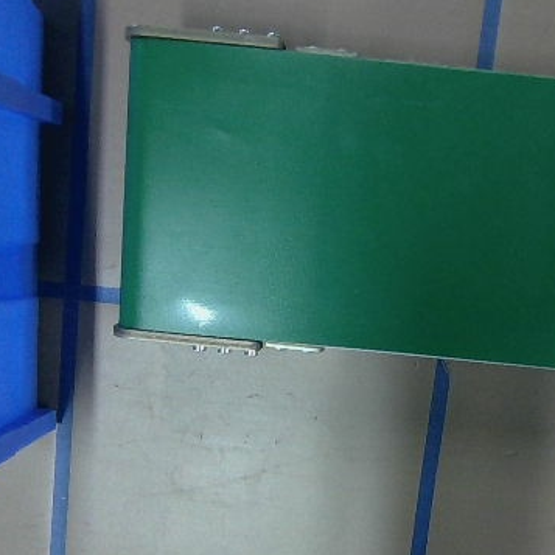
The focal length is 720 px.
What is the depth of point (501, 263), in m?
0.38
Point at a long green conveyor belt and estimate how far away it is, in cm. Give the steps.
Location: (321, 199)
Opposite edges: (478, 358), (504, 74)
Span in the image = √((504 - 478)² + (358 - 74)²) = 285 px
Physical span ≈ 14.7 cm
Depth = focal length · physical span / span in the image = 720 · 14.7 / 285 = 37.1 cm
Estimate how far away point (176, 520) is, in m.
0.48
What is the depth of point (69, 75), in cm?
43.6
